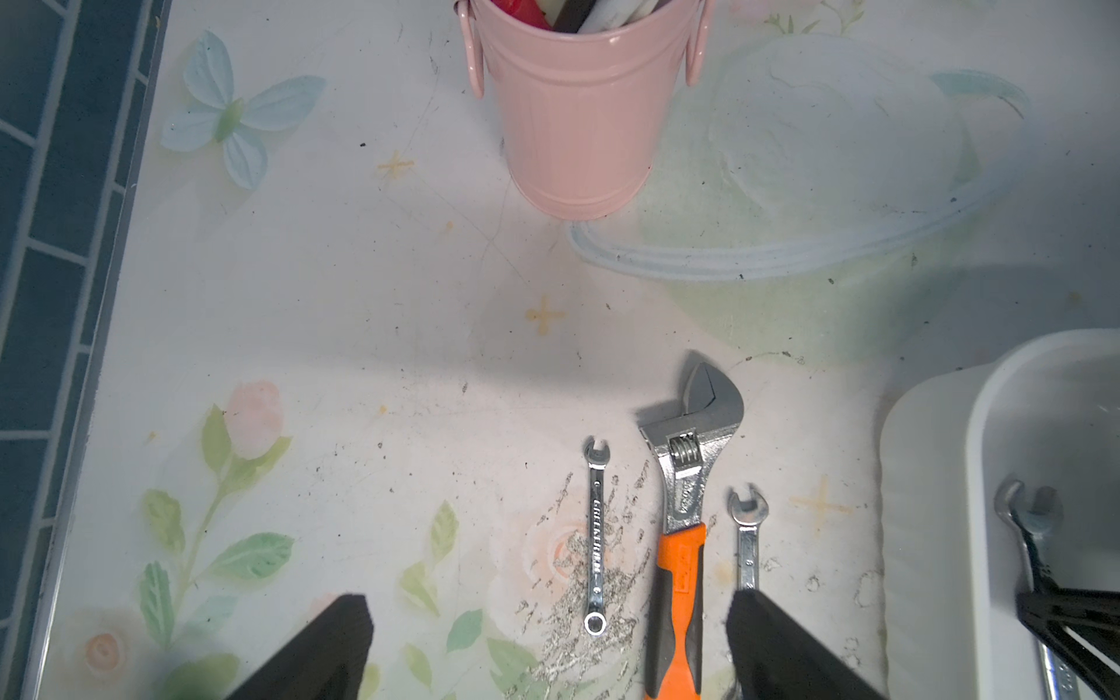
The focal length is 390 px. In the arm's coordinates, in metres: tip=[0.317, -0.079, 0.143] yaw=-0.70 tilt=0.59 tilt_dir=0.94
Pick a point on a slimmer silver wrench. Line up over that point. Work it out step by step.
Slimmer silver wrench: at (597, 455)
Spot straight below the gripper: (557, 496)
Gap right in the picture ≈ 0.023 m
Gap up in the picture ≈ 0.022 m
Picture right, in the arm's axes = (cos(yaw), sin(yaw)) = (cos(-0.70), sin(-0.70)) = (0.765, -0.644)
Picture up, in the arm's axes = (-sin(yaw), cos(yaw)) = (0.644, 0.765)
Move = gap right * picture right + gap up * picture up = 0.023 * (0.765, -0.644) + 0.022 * (0.644, 0.765) = (0.032, 0.002) m
New position = tip + move = (0.317, -0.079) + (0.032, 0.002) = (0.349, -0.077) m
Distance to move = sqrt(0.032^2 + 0.002^2) = 0.032 m
Lined up before moving (within 0.02 m)? 0.032 >= 0.02, so no
